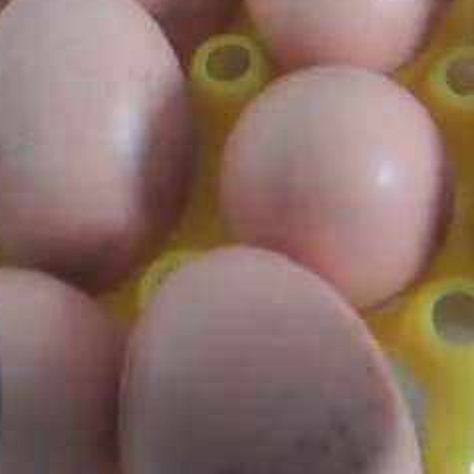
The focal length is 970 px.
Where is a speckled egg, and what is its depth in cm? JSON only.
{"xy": [266, 431], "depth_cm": 13.1}
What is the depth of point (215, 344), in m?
0.137
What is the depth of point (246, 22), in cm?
20.8
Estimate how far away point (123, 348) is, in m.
0.155
